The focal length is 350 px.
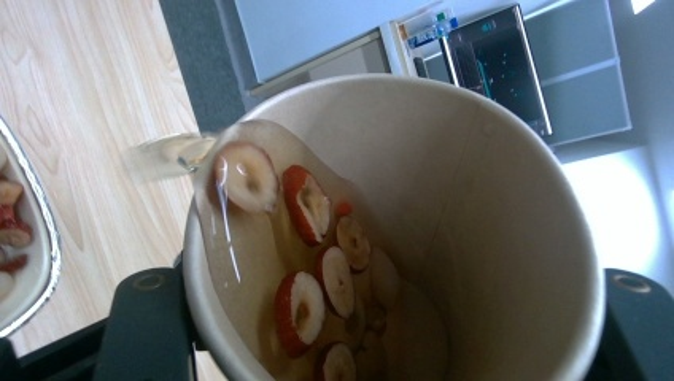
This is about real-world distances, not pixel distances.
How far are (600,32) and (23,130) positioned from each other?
2255mm

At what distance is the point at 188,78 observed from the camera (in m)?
1.31

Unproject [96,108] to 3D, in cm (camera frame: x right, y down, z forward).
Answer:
(-24.5, -8.3, 35.0)

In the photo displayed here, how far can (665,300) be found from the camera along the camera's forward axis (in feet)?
0.20

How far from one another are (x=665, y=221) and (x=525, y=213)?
2587 mm

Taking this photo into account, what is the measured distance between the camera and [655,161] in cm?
188.3

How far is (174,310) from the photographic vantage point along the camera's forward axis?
2.44 inches

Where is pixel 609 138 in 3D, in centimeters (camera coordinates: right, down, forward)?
(154.5, -29.0, 193.6)

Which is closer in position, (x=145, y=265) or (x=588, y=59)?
(x=145, y=265)

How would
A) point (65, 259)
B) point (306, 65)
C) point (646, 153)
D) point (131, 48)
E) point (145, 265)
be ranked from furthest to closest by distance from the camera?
point (646, 153), point (306, 65), point (131, 48), point (145, 265), point (65, 259)

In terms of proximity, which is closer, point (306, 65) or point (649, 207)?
point (306, 65)

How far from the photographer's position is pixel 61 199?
0.996 ft

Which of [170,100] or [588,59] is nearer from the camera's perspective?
[170,100]

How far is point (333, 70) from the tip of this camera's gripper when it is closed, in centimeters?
144.2

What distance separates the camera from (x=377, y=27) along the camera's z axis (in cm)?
134.6

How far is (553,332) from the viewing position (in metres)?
0.07

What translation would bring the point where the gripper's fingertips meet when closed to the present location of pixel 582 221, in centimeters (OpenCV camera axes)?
(4.1, 0.0, -4.3)

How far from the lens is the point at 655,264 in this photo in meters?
1.98

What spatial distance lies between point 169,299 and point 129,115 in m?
0.39

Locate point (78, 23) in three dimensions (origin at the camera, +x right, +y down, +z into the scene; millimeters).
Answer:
(-267, -174, 356)

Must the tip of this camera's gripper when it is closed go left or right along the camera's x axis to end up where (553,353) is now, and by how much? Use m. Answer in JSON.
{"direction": "right", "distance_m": 0.030}

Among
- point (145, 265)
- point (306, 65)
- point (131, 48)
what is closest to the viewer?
point (145, 265)

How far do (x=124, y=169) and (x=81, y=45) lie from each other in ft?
0.44

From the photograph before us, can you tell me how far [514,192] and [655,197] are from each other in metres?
2.52

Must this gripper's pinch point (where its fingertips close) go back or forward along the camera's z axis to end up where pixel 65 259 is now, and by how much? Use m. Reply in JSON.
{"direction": "forward", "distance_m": 0.184}

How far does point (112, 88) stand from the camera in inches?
14.65

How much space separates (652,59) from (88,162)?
8.294 ft
